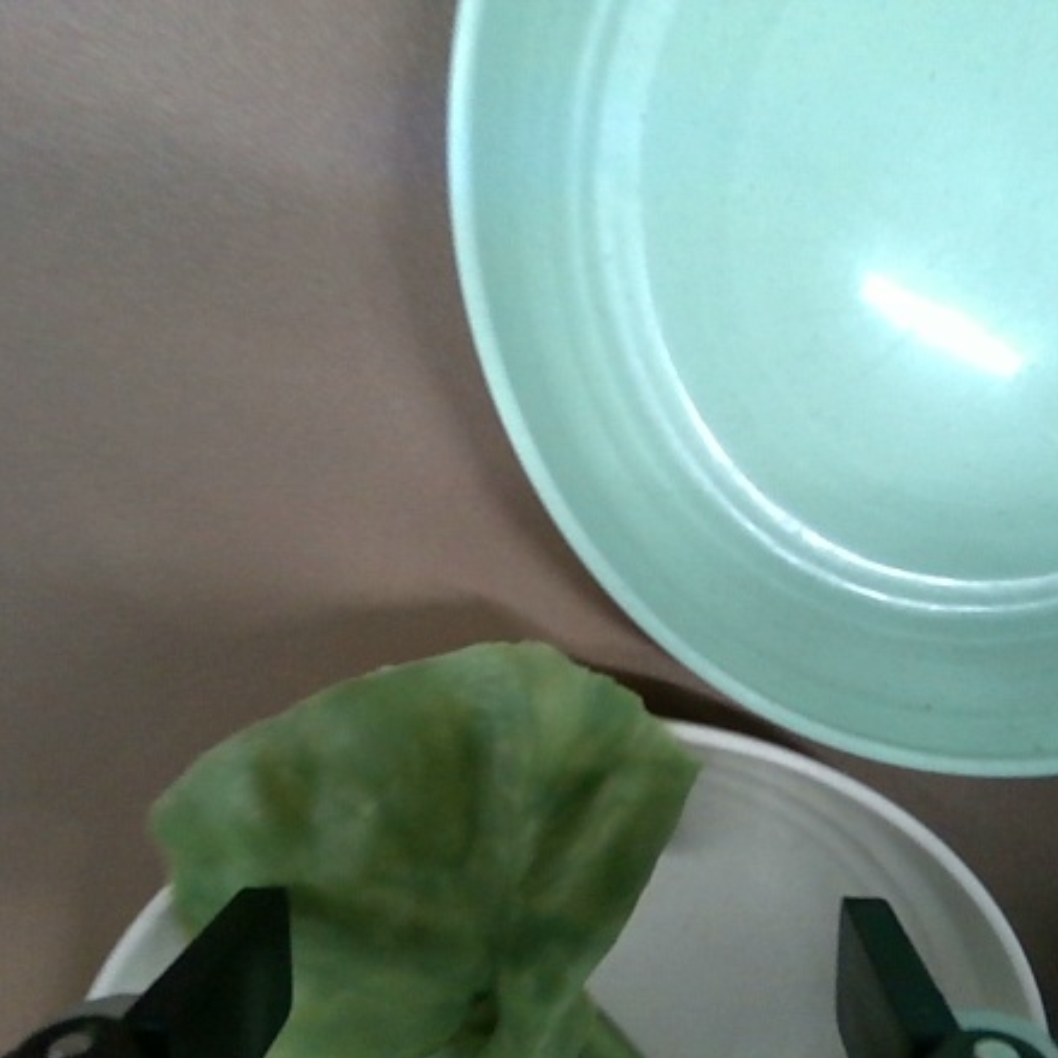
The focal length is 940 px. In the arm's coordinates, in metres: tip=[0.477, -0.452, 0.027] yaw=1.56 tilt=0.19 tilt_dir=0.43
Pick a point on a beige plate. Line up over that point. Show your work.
Beige plate: pixel (810, 883)
Where the gripper would land: (565, 941)
Gap right in the image ≈ 0.051 m
Gap up in the image ≈ -0.007 m (measured parallel to the ground, though from here the point appears above the landing spot)
Image right, in the arm's axes = (cos(yaw), sin(yaw)) = (cos(1.56), sin(1.56)) = (0.011, 1.000)
Image up, in the arm's axes = (-sin(yaw), cos(yaw)) = (-1.000, 0.011)
Move = gap right · image right + gap up · image up = 0.051 · (0.011, 1.000) + (-0.007) · (-1.000, 0.011) = (0.008, 0.051) m
New position = tip + move = (0.477, -0.452) + (0.008, 0.051) = (0.485, -0.401) m
Length of the move = √(0.008² + 0.051²) = 0.052 m
Lined up already (within 0.02 m)? 0.052 ≥ 0.02, so no
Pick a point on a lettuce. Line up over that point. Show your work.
Lettuce: pixel (437, 883)
Where the gripper would land: (565, 941)
Gap right in the image ≈ -0.020 m
Gap up in the image ≈ 0.019 m
Image right, in the arm's axes = (cos(yaw), sin(yaw)) = (cos(1.56), sin(1.56)) = (0.011, 1.000)
Image up, in the arm's axes = (-sin(yaw), cos(yaw)) = (-1.000, 0.011)
Move = gap right · image right + gap up · image up = -0.020 · (0.011, 1.000) + 0.019 · (-1.000, 0.011) = (-0.019, -0.020) m
New position = tip + move = (0.477, -0.452) + (-0.019, -0.020) = (0.458, -0.472) m
Length of the move = √((-0.019)² + (-0.020)²) = 0.028 m
Lined up already (within 0.02 m)? 0.028 ≥ 0.02, so no
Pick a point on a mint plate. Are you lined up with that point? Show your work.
Mint plate: pixel (933, 362)
Where the gripper would land: (565, 941)
Gap right in the image ≈ 0.070 m
Gap up in the image ≈ 0.097 m
Image right, in the arm's axes = (cos(yaw), sin(yaw)) = (cos(1.56), sin(1.56)) = (0.011, 1.000)
Image up, in the arm's axes = (-sin(yaw), cos(yaw)) = (-1.000, 0.011)
Move = gap right · image right + gap up · image up = 0.070 · (0.011, 1.000) + 0.097 · (-1.000, 0.011) = (-0.096, 0.071) m
New position = tip + move = (0.477, -0.452) + (-0.096, 0.071) = (0.381, -0.381) m
Length of the move = √((-0.096)² + 0.071²) = 0.119 m
Lined up (within 0.02 m)? 0.119 ≥ 0.02, so no
